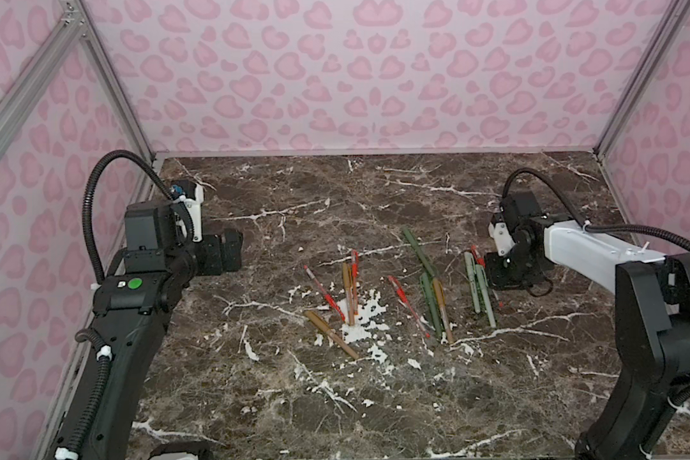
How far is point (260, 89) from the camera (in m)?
1.126
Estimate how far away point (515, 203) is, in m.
0.820
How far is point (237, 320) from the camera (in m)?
0.944
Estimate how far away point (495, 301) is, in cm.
95.5
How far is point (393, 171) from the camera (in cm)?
120.1
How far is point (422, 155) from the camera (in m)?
1.227
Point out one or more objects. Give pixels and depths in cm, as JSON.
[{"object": "dark green pen long", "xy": [405, 228], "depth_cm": 107.0}, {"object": "gold pen thin", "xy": [438, 283], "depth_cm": 98.6}, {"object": "gold pen", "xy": [347, 270], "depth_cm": 100.4}, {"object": "dark green pen short", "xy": [427, 286], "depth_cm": 97.4}, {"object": "aluminium frame diagonal", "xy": [23, 89], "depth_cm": 78.7}, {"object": "gold pen", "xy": [320, 323], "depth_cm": 93.2}]
